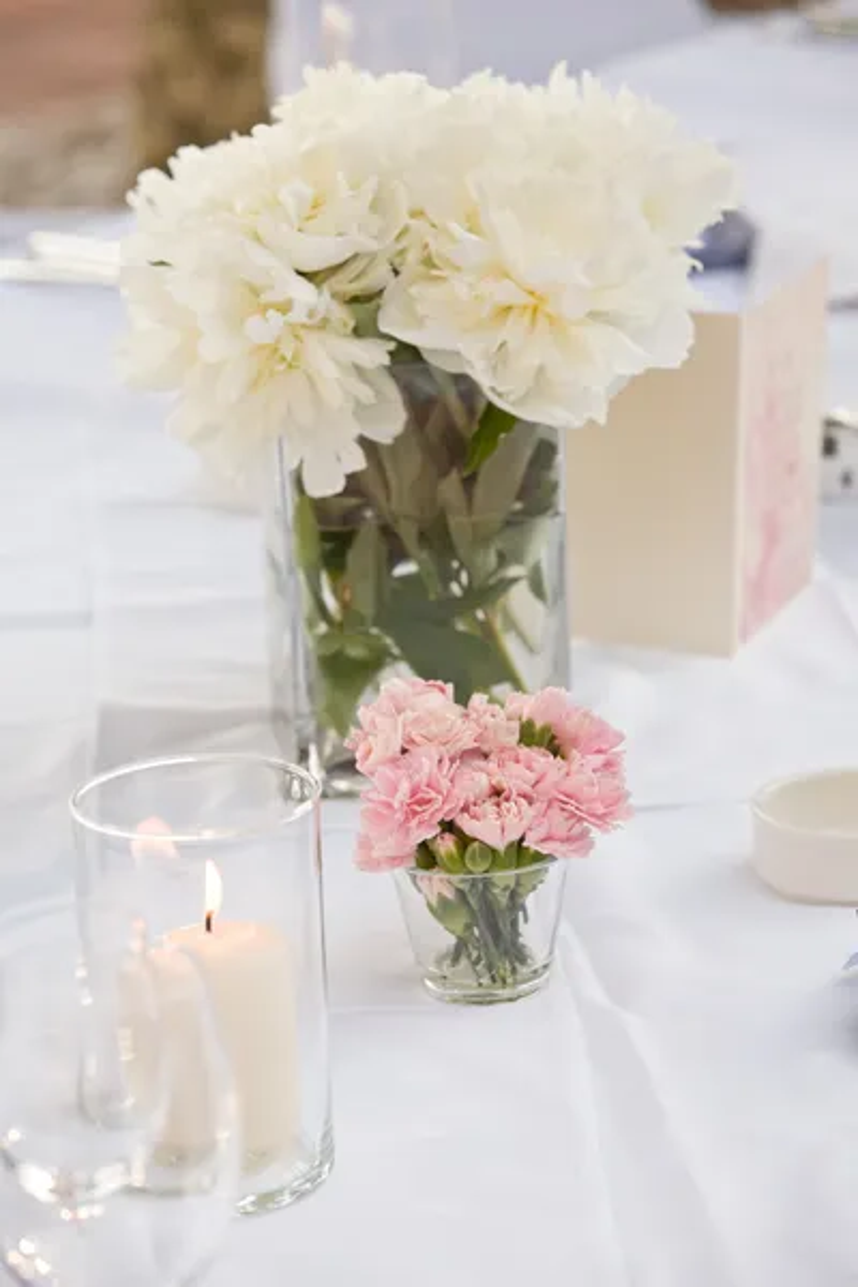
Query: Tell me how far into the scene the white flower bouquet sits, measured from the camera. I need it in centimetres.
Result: 129.5 centimetres
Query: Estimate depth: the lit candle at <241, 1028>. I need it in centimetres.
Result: 104.7 centimetres
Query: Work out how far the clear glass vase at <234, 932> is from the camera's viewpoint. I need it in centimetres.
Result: 105.7 centimetres
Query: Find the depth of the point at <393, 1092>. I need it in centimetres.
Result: 114.7 centimetres
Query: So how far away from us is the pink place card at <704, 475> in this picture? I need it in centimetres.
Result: 159.2 centimetres
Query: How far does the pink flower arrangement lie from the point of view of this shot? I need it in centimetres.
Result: 116.5 centimetres
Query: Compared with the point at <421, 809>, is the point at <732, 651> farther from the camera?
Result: Yes
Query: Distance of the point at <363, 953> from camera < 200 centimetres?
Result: Yes
